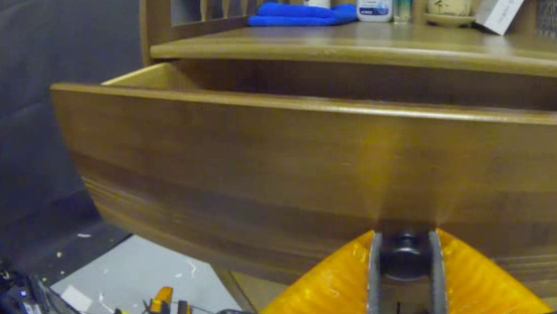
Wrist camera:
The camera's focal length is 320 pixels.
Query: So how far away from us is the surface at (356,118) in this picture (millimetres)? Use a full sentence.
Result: Seen from the camera, the surface at (356,118) lies at a depth of 121 millimetres.
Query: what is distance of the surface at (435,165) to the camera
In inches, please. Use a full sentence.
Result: Relative to the camera, the surface at (435,165) sits at a depth of 4.6 inches.
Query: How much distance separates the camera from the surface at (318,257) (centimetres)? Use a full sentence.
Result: From where the picture was taken, the surface at (318,257) is about 17.2 centimetres away.
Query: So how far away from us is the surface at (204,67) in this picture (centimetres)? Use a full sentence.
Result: Measured from the camera, the surface at (204,67) is 34.1 centimetres away.
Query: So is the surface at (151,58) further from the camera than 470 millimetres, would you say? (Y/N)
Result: N.
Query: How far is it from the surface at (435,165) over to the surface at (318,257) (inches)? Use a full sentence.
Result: The real-world distance between the surface at (435,165) and the surface at (318,257) is approximately 3.6 inches.
